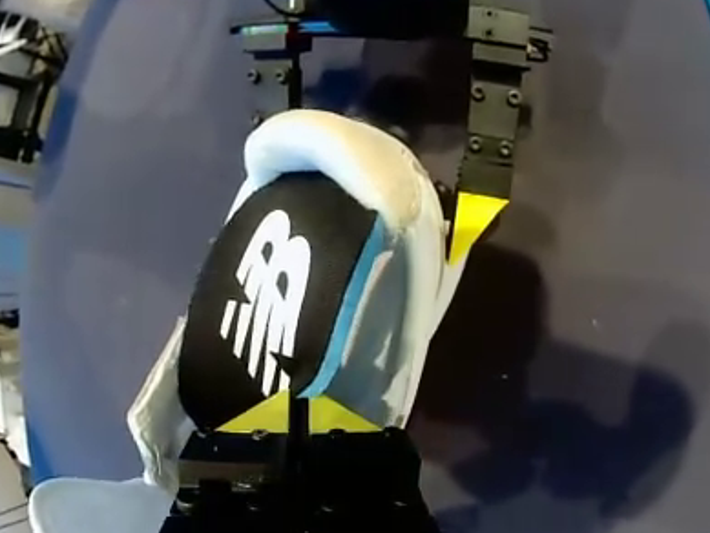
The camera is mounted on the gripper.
Estimate the real-world distance between point column 139, row 123 and point column 502, row 234. Give it in mm.

~285 millimeters

What is the distance between the camera and point column 163, row 37, in mm?

~265 millimeters

Order point column 20, row 241 and point column 205, row 229 by distance to the camera: which is closest?

Point column 205, row 229

